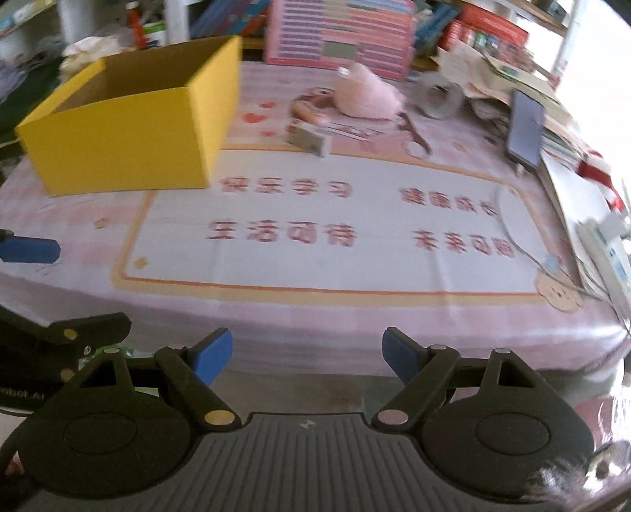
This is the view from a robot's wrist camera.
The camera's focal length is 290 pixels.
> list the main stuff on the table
yellow box, phone, tape roll, small pink item, grey block, papers, white cable
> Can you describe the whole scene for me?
A table is covered with a pink checked cloth that has a white panel with Chinese writing in the middle. An open yellow box sits on the left, a phone and piles of paper are on the right, and assorted small items are toward the back. Black gripper parts with blue pads show along the bottom and left edge.
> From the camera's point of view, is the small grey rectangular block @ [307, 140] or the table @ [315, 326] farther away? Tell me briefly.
I think the small grey rectangular block.
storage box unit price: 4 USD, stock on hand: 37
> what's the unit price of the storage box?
4 USD
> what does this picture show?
A cluttered table with a pink checked cloth and an open yellow box, seen from behind a black gripper with blue pads.
